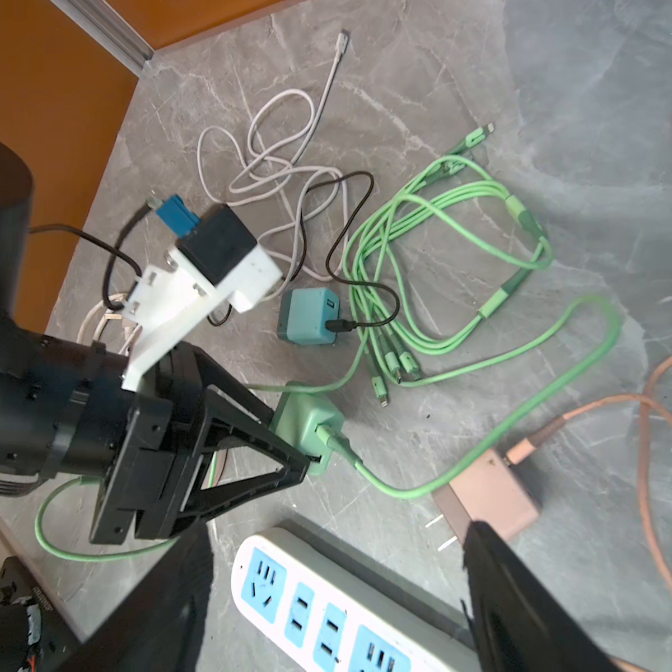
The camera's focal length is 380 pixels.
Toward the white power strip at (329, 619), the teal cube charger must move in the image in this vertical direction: down.
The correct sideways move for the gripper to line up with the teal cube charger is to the left.
